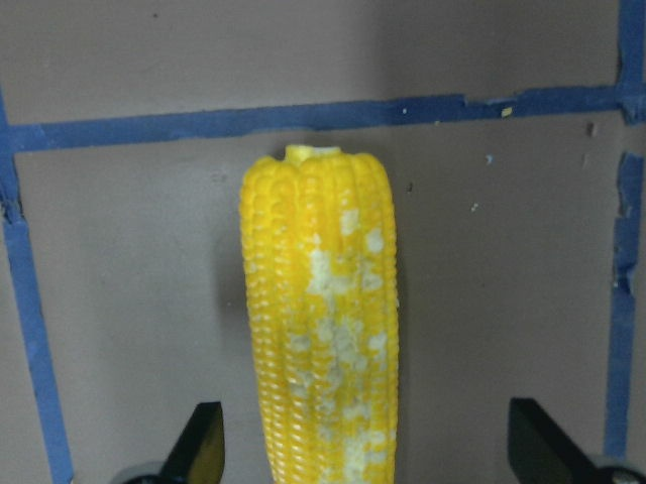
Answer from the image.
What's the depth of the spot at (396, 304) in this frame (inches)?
6.1 in.

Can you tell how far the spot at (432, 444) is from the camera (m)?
Its depth is about 0.203 m.

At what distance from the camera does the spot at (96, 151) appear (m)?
Maybe 0.177 m.

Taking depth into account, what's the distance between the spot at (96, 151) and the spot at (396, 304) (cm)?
Close to 12.5 cm.

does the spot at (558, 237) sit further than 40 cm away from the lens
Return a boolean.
False

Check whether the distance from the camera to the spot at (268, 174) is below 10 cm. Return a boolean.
False

